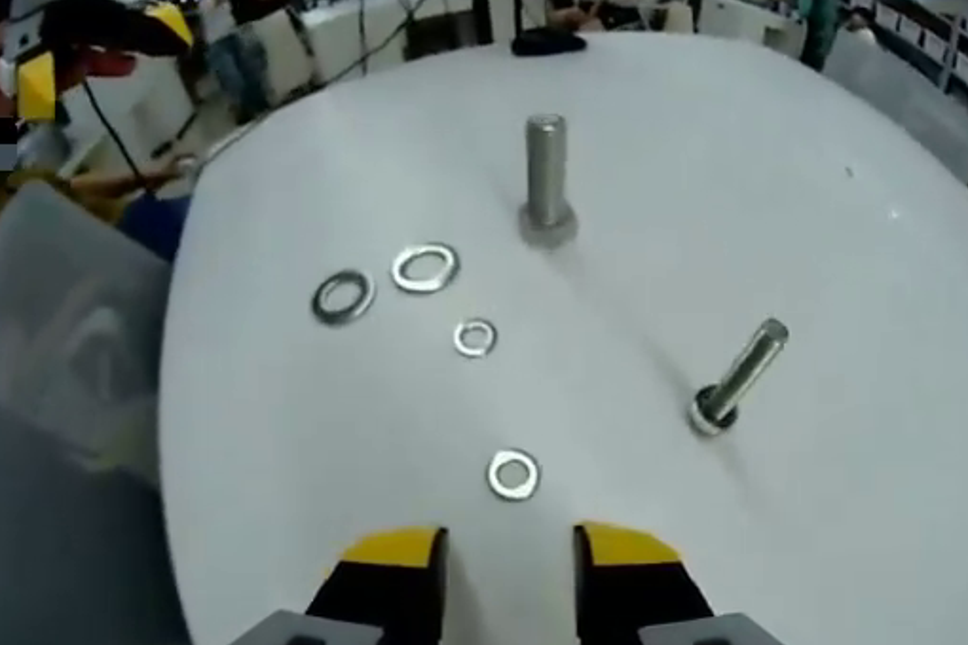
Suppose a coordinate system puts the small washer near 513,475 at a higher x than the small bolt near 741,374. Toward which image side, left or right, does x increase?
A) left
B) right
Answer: A
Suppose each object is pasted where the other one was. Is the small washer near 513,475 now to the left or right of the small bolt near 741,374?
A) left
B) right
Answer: B
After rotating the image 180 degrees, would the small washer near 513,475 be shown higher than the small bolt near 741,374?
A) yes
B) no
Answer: A
